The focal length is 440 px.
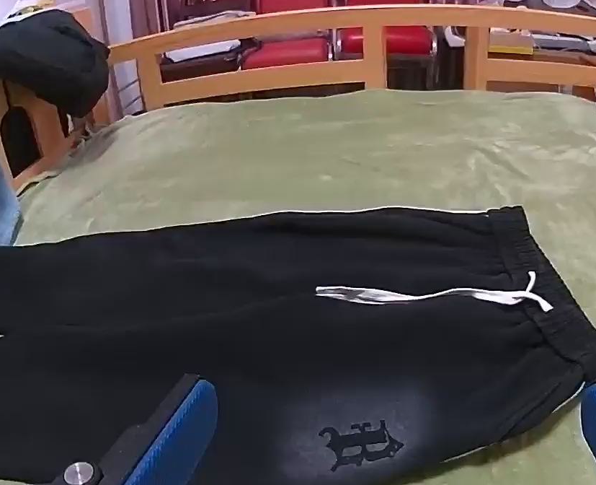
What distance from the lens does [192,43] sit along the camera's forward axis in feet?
3.734

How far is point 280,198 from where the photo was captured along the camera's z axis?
77.1 cm

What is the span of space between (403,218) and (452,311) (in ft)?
0.632

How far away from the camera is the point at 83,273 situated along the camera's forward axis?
2.152 feet

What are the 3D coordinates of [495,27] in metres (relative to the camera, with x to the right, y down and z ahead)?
(0.486, -0.574, 0.990)

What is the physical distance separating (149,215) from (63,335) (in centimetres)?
31.1

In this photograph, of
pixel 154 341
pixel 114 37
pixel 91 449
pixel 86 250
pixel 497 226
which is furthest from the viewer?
pixel 114 37

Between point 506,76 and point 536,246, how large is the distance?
0.760 metres

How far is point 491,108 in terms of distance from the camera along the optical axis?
3.259 ft

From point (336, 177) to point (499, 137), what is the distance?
0.378m

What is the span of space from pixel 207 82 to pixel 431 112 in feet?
2.074

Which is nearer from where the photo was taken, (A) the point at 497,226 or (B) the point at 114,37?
(A) the point at 497,226

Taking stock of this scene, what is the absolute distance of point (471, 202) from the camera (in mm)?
683

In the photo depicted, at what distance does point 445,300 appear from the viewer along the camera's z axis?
1.519 feet

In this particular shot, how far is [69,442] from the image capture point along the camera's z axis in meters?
0.406

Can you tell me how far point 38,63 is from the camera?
0.842 metres

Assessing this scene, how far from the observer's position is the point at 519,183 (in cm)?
71.0

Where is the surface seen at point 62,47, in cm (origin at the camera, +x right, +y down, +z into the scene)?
(-58.2, -44.8, 88.1)

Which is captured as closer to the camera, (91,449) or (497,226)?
(91,449)

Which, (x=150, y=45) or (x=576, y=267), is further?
(x=150, y=45)

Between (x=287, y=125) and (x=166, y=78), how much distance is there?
1.182 metres

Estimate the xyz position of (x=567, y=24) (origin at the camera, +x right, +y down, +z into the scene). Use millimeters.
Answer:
(691, -609, 943)

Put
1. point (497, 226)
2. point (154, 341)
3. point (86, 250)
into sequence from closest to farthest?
point (154, 341), point (497, 226), point (86, 250)
